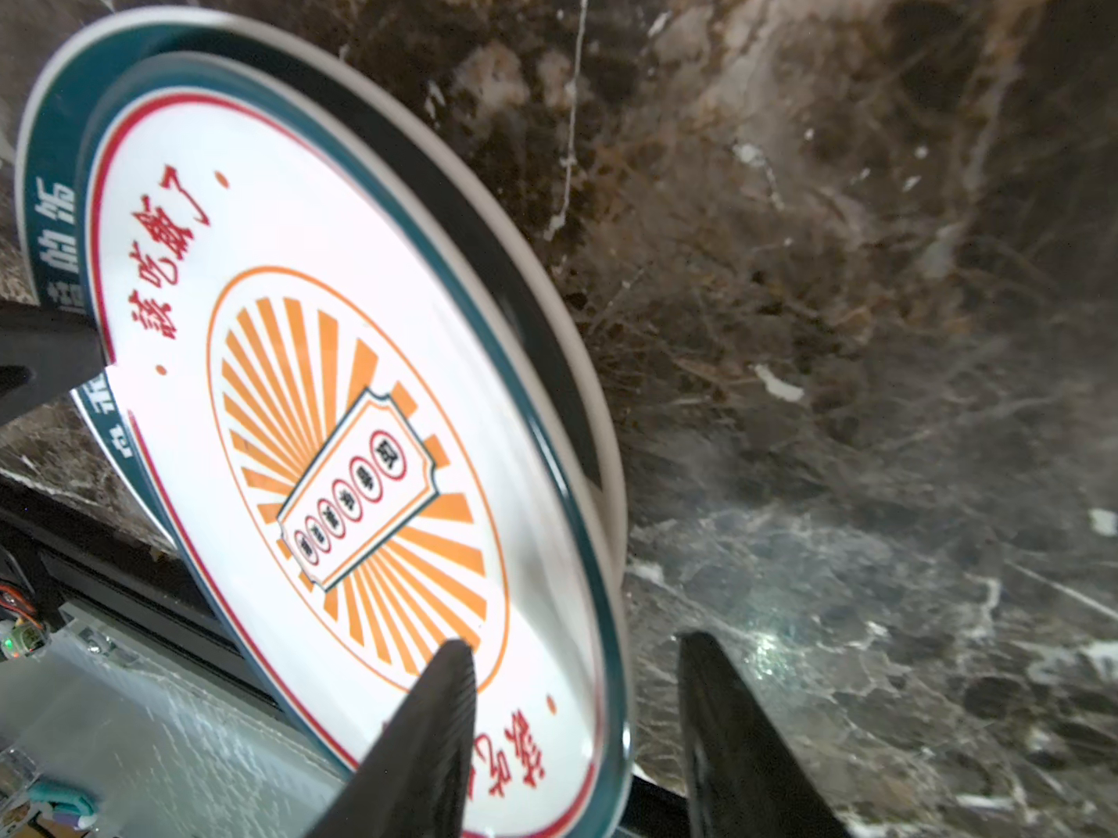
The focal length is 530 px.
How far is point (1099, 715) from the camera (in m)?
0.106
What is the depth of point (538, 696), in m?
0.112
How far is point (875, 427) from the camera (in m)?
0.099
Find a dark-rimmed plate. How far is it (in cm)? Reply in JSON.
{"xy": [51, 168], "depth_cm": 12.5}
